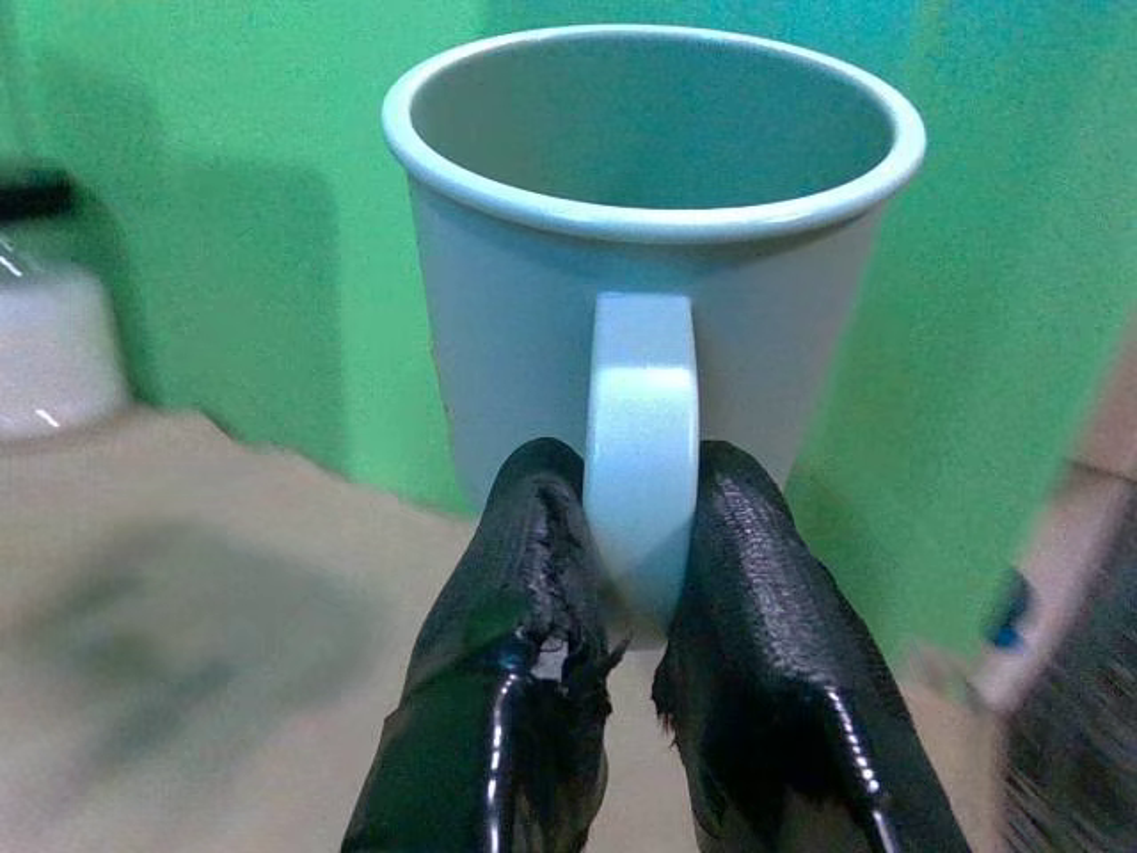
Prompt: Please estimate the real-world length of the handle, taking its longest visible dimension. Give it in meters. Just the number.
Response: 0.037

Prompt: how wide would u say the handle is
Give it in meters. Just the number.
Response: 0.012

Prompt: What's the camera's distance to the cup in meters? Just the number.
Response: 0.084

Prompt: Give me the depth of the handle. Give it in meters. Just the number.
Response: 0.075

